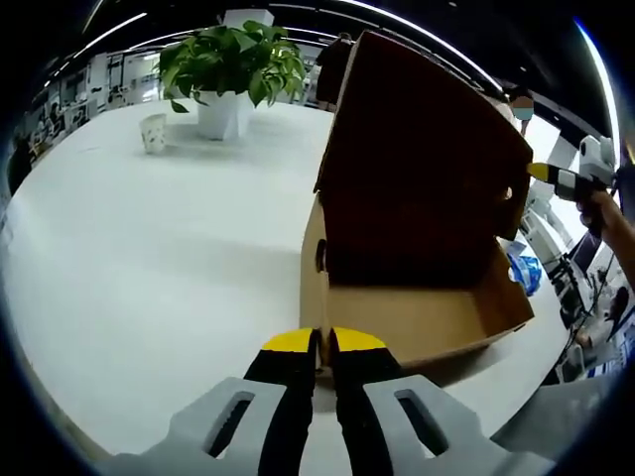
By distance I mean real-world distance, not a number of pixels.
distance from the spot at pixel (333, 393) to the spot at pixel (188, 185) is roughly 0.358m
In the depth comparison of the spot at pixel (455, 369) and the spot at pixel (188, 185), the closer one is the spot at pixel (455, 369).
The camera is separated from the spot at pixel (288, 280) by 0.228m.
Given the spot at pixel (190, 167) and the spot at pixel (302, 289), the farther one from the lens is the spot at pixel (190, 167).
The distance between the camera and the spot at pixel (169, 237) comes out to 0.217m.
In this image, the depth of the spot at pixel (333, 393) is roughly 0.154m.
